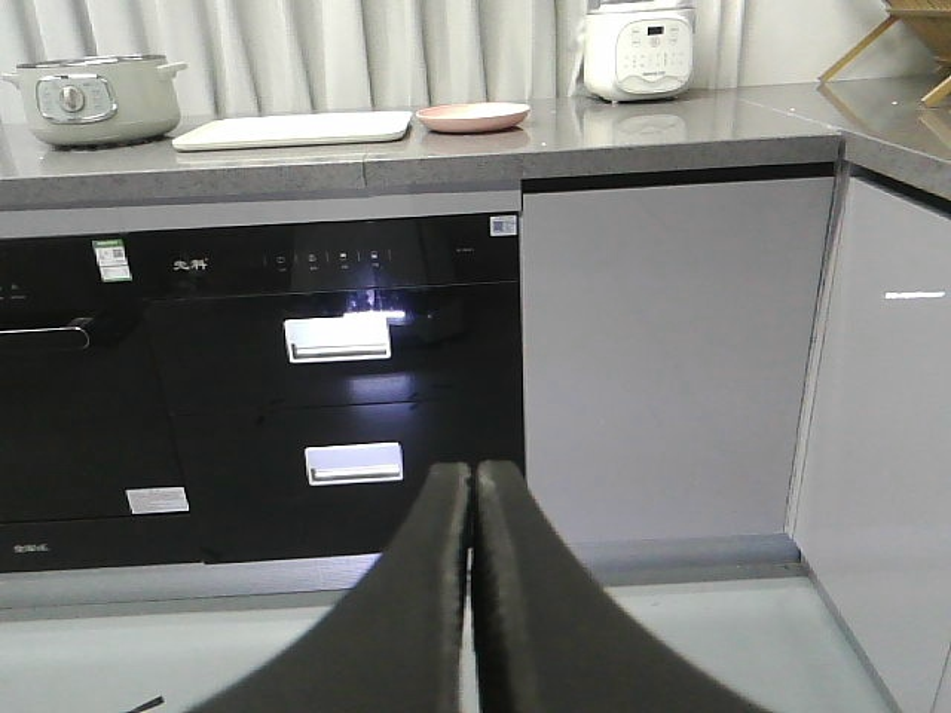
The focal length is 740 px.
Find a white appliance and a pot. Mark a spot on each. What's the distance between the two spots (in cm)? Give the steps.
White appliance: pixel (639, 43), depth: about 139.9 cm
Pot: pixel (116, 97), depth: about 122.1 cm
Difference in the image plane: about 91.2 cm
Depth difference = 139.9 - 122.1 = 17.8 cm
Distance = sqrt(difference in the image plane^2 + depth difference^2) = sqrt(91.2^2 + 17.8^2) = 92.9 cm
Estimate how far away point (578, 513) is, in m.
1.345
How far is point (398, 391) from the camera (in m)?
1.236
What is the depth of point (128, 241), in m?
1.110
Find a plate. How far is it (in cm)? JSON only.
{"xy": [491, 115], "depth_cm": 130.4}
